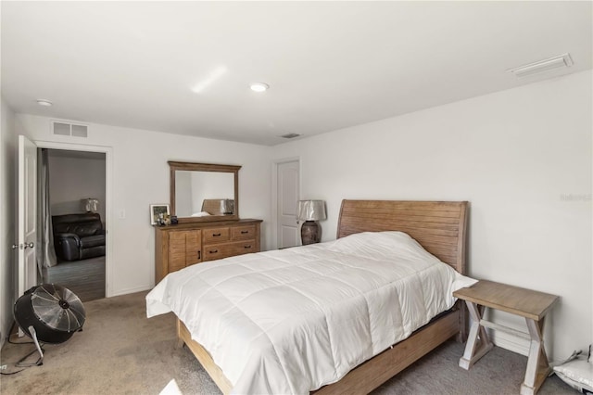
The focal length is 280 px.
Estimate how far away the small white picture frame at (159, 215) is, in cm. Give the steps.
Edges: (159, 204), (159, 225)
Physical size ≈ 29.9 cm
Size in pixels = 225 − 204 = 21 px
Distance = focal length × physical size / size in pixels = 280 × 29.9 / 21 = 398.7 cm
